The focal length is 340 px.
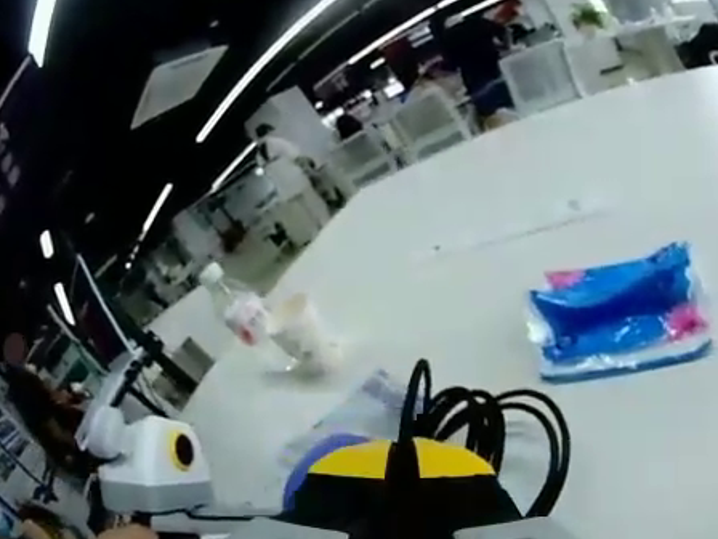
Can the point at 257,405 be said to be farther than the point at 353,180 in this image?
No

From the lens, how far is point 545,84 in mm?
1499

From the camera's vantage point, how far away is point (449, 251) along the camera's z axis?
0.443 meters

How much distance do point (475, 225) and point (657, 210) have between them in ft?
0.840

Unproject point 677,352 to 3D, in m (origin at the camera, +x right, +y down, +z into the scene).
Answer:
(0.203, 0.050, 0.140)

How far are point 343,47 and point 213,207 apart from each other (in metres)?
3.246

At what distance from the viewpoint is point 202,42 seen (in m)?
2.378

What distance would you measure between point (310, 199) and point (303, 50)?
9.416 ft

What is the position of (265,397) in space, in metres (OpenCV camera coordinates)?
(-0.133, 0.173, 0.432)

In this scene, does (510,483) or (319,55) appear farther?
(319,55)

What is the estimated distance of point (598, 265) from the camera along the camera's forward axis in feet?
0.816

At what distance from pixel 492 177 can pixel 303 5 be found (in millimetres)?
4031

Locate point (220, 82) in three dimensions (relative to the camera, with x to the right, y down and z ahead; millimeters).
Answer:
(-1921, -2520, 3802)

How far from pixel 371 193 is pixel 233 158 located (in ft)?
15.464

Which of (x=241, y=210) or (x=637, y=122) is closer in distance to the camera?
(x=637, y=122)

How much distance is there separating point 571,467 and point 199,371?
6.748ft

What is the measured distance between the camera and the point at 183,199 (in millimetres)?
4862

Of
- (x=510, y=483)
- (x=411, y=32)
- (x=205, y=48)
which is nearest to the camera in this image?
(x=510, y=483)

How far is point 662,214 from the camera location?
0.231 metres

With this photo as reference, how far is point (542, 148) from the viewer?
1.751 feet

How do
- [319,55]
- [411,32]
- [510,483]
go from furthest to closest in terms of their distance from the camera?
1. [319,55]
2. [411,32]
3. [510,483]

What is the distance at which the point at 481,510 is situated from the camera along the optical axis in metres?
0.058

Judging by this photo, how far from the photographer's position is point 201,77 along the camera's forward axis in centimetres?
284.5
